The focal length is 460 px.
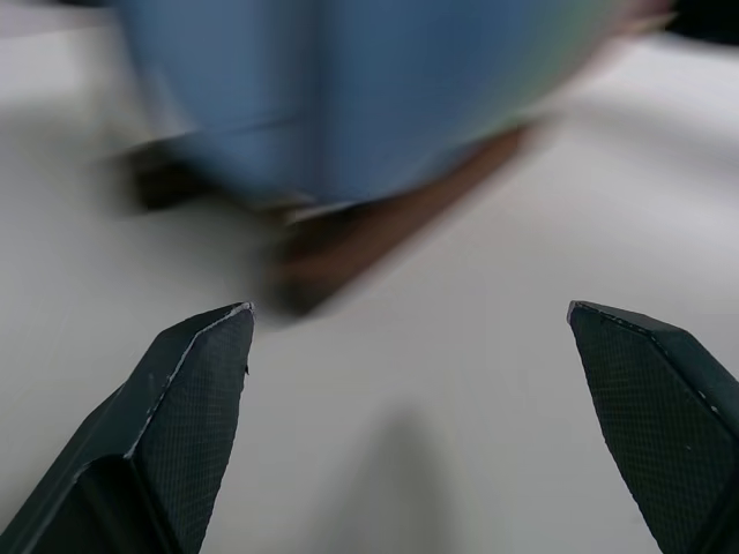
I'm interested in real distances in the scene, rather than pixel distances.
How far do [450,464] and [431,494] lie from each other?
0.033 ft

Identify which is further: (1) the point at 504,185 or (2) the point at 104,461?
(1) the point at 504,185

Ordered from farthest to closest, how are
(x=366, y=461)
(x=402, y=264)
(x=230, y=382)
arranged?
(x=402, y=264) → (x=366, y=461) → (x=230, y=382)

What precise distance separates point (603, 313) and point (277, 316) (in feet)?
0.34

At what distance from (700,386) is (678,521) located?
2.1 centimetres

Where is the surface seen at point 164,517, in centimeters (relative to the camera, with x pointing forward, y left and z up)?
(6.1, 2.8, -3.3)

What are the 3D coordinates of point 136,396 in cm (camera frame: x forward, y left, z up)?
(6.3, 3.3, -1.7)

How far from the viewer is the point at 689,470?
6.5 cm

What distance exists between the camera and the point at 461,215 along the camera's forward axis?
0.727 feet

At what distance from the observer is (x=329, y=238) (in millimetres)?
167

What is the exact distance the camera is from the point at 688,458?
65 millimetres

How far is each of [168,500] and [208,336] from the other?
2.6 cm

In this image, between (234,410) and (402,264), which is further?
(402,264)

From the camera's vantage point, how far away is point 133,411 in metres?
0.06

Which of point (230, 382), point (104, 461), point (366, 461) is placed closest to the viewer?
point (104, 461)

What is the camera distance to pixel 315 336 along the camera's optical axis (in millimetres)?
153

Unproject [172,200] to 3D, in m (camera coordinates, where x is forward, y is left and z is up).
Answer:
(0.203, 0.088, 0.035)

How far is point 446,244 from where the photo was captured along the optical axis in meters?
0.20

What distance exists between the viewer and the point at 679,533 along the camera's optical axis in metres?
0.07

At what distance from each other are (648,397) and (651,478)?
0.042 feet

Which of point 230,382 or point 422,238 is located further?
point 422,238

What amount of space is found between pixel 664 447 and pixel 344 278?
0.379 ft

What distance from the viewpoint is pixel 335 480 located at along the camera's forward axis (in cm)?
11.3
